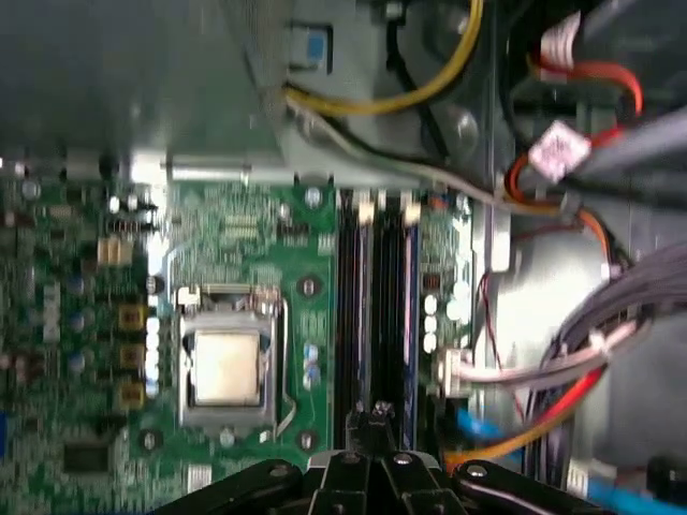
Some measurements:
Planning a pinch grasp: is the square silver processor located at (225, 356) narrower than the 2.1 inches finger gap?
Yes.

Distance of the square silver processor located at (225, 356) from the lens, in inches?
Estimated at 7.8 inches.

